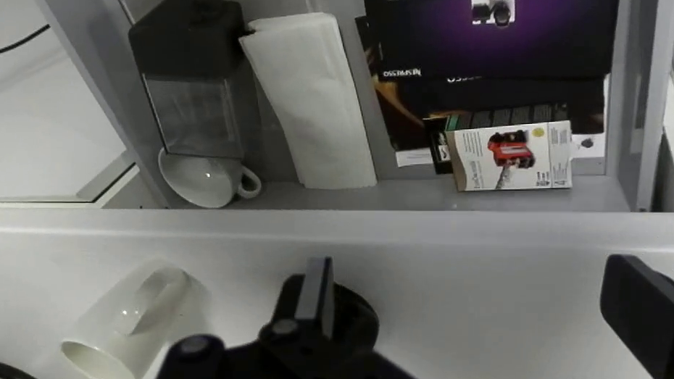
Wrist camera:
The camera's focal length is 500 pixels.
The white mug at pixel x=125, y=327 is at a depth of 39.2 cm.
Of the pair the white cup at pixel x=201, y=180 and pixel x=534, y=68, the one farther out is the white cup at pixel x=201, y=180.
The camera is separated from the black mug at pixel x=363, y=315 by 37.9 cm.
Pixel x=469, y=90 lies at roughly 47.1 cm from the camera.
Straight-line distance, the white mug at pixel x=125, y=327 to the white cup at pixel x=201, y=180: 27.1 cm.
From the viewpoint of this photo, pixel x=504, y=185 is 48.7 cm away.
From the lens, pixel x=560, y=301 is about 33.5 cm away.
